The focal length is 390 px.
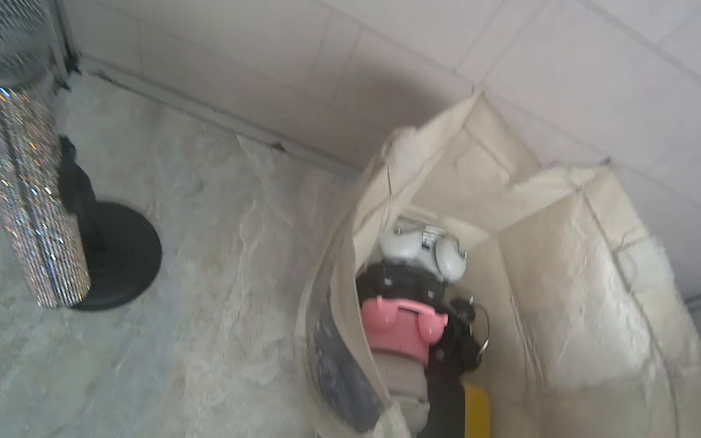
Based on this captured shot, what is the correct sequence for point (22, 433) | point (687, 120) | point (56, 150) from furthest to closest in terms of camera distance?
point (687, 120) → point (22, 433) → point (56, 150)

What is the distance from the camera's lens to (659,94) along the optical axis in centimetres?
44.4

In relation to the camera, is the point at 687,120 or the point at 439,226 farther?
the point at 687,120

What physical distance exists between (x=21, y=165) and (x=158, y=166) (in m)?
0.252

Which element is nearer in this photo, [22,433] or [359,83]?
[22,433]

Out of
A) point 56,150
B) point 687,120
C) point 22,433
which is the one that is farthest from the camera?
point 687,120

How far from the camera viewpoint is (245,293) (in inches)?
17.79

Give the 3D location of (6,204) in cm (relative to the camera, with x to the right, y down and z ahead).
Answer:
(-20.8, -0.8, 25.0)

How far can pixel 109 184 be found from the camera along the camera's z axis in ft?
1.488

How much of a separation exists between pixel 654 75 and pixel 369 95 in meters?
0.341

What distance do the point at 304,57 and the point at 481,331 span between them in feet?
1.264

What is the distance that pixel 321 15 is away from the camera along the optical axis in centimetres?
46.1

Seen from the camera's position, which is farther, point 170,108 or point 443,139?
point 170,108

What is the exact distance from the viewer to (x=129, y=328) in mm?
400

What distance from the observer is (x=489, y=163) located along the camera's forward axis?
300 mm

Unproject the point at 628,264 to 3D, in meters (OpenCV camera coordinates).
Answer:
(0.222, 0.035, 0.290)

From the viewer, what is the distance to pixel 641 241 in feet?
0.926

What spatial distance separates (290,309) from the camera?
462 millimetres

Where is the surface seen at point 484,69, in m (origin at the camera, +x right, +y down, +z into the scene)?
(0.164, -0.169, 0.469)

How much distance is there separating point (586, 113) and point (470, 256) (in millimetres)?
238

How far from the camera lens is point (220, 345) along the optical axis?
0.420m

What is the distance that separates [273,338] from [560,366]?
0.301 m

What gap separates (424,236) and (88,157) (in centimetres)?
38.4
